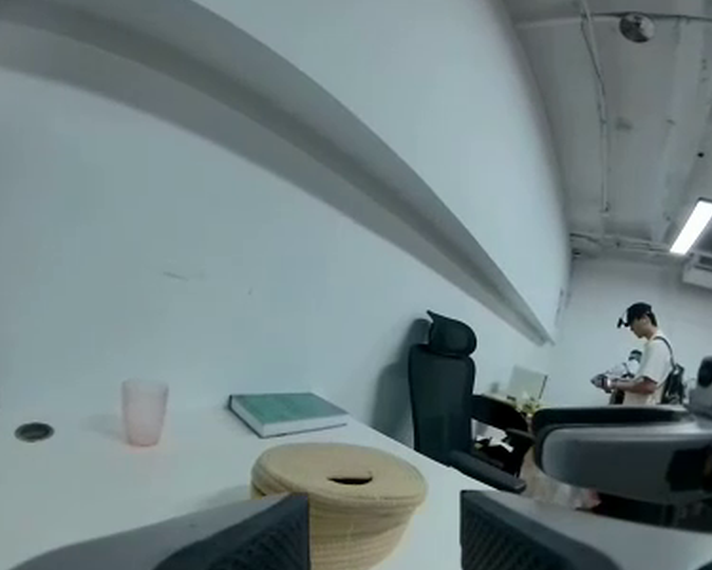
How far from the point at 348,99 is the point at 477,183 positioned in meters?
0.73

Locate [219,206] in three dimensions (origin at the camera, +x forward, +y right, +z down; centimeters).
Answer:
(61.0, -29.5, -17.7)

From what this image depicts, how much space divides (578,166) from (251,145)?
333.6cm

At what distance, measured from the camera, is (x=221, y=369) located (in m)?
0.62

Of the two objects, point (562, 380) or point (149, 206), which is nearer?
point (149, 206)

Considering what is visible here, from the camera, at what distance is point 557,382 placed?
373.6 centimetres

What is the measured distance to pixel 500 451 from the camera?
1365mm

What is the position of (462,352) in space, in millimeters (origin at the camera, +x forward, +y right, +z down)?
(1199, 477, 293)

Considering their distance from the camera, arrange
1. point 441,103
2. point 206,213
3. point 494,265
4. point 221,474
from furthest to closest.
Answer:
point 494,265
point 441,103
point 206,213
point 221,474

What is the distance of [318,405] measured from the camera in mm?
704

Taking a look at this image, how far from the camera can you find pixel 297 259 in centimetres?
76.0

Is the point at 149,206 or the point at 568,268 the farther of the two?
the point at 568,268

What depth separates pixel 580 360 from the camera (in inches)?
143.54

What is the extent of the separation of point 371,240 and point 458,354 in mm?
645

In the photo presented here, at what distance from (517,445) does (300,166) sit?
1387mm

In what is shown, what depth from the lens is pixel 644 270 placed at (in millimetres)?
3423

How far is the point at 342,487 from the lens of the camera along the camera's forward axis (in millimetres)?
240

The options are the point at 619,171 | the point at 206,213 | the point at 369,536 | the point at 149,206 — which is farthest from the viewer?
the point at 619,171

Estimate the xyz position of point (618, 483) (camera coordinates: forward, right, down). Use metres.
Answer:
(0.074, 0.114, 0.081)

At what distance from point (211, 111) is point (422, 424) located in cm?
110.9

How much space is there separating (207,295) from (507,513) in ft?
2.15

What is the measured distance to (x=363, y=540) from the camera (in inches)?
8.76

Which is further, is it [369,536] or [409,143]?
[409,143]
